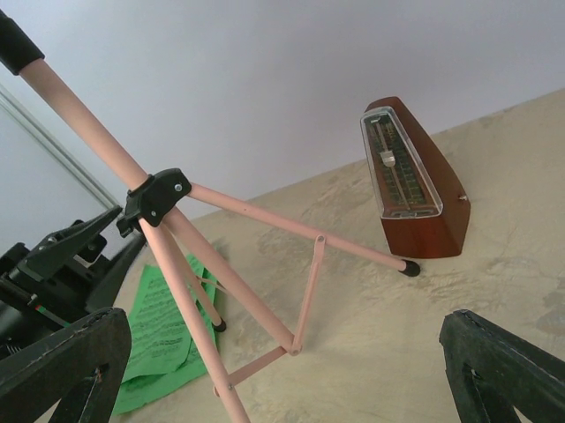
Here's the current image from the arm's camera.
If you kept only the pixel columns with index below width / 2, would the wooden metronome still be visible?
No
If a hook dragged the wooden metronome horizontally until it lined up with the picture's centre, would it move left or right?
Left
